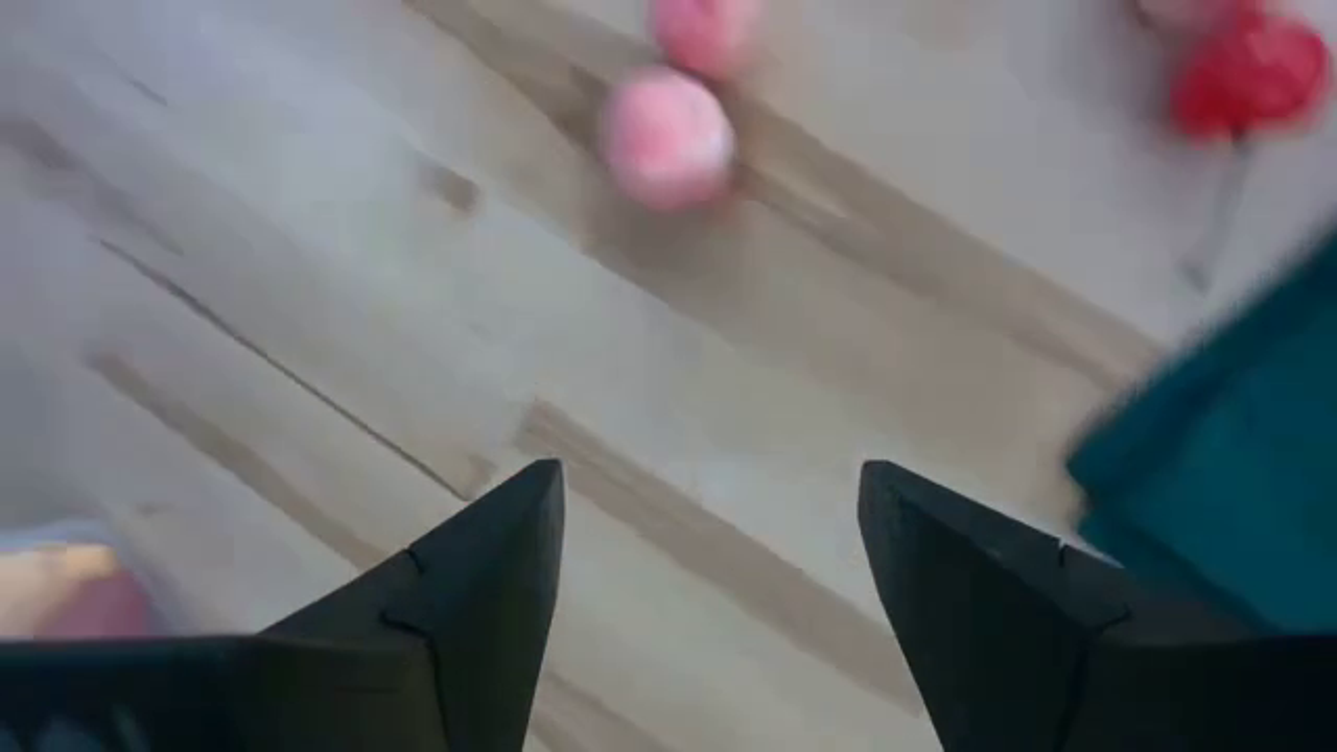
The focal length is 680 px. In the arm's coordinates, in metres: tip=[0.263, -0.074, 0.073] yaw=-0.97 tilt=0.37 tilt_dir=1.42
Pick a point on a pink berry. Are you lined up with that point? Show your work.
Pink berry: pixel (665, 124)
Going straight down, the gripper lands at: (787, 409)
Error right in the image ≈ -0.027 m
Error up in the image ≈ 0.071 m
Image right, in the arm's axes = (cos(yaw), sin(yaw)) = (cos(-0.97), sin(-0.97)) = (0.565, -0.825)
Image up, in the arm's axes = (-sin(yaw), cos(yaw)) = (0.825, 0.565)
Move = error right × image right + error up × image up = -0.027 × (0.565, -0.825) + 0.071 × (0.825, 0.565) = (0.043, 0.062) m
Target = tip + move = (0.263, -0.074) + (0.043, 0.062) = (0.306, -0.012) m
Distance to move = √(0.043² + 0.062²) = 0.075 m
Lined up (within 0.02 m)? 0.075 ≥ 0.02, so no
